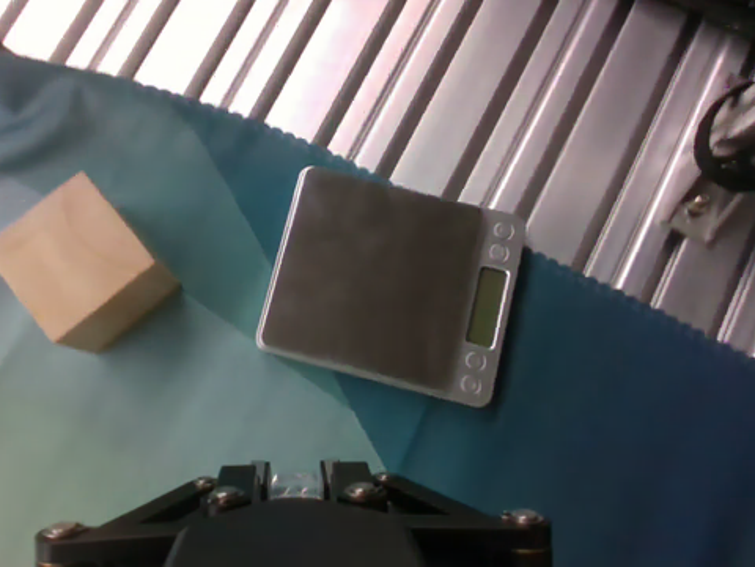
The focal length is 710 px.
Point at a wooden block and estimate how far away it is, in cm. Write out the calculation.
Position in the image: (79, 270)
Opposite edges: (30, 210), (128, 327)
Size in the image = sqrt((128 - 30)**2 + (327 - 210)**2) = 153 px
True size ~ 7.6 cm
Distance = focal length * true size / size in the image = 710 * 7.6 / 153 = 35.3 cm
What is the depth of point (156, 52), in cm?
42.3
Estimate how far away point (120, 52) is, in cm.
42.3
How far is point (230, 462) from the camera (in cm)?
36.8
